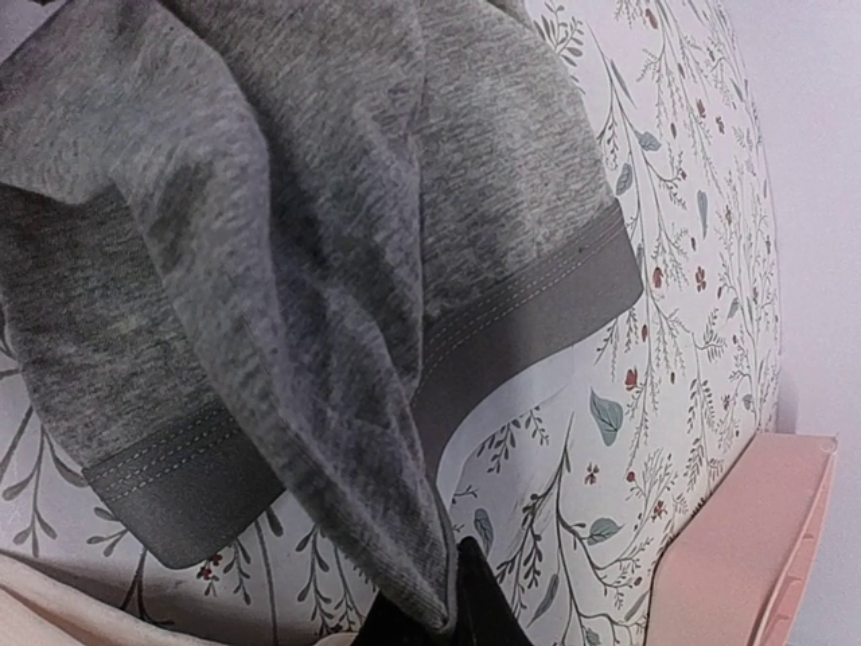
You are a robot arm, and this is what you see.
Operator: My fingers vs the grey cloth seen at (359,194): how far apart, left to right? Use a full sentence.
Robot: For the fingers to line up with the grey cloth seen at (359,194), the hand should shift 1.4 centimetres to the left.
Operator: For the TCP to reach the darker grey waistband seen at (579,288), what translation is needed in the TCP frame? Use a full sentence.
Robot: Expressed in the hand's own frame, the displacement to the darker grey waistband seen at (579,288) is 3.8 centimetres to the right, 4.4 centimetres up and 4.9 centimetres forward.
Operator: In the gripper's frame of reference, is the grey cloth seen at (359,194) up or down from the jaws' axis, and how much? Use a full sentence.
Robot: For the arm to point straight at the grey cloth seen at (359,194), its up/down shift in the gripper's own frame is 7.4 centimetres up.
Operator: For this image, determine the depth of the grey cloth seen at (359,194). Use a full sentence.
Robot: Along the camera's viewing axis, the grey cloth seen at (359,194) is 7.8 centimetres out.
